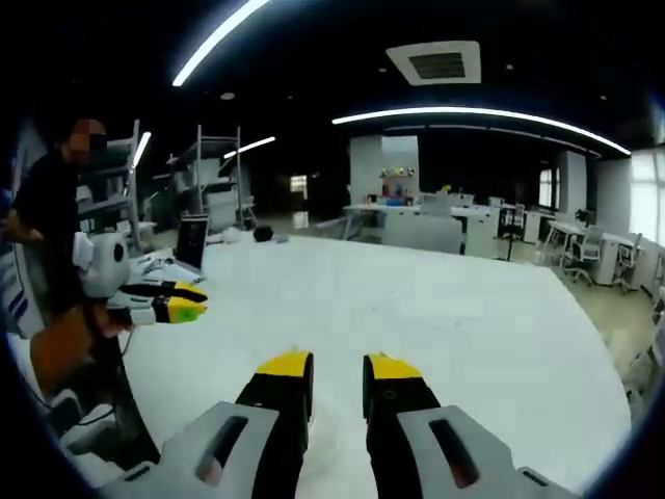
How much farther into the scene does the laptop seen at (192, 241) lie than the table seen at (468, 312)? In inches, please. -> 12.2 inches
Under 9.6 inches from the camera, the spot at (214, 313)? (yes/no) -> no
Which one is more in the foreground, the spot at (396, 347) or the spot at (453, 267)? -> the spot at (396, 347)
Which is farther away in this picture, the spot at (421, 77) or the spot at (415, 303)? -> the spot at (421, 77)
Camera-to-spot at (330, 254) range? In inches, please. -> 41.2 inches
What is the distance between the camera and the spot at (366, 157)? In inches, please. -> 217.5 inches
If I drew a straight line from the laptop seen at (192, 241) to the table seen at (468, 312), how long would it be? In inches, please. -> 41.2 inches
